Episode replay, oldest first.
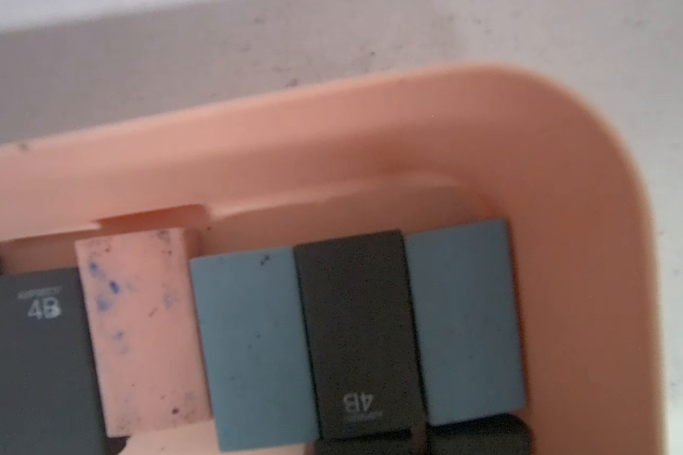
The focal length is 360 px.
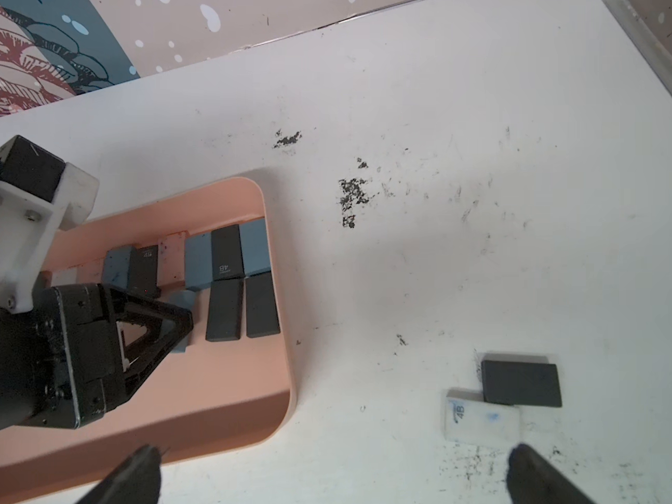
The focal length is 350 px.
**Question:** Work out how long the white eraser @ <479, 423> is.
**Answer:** 0.047 m

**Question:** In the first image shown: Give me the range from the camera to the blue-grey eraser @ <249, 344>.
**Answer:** 0.084 m

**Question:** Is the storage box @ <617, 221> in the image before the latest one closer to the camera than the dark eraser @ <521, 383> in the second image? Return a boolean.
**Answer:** true

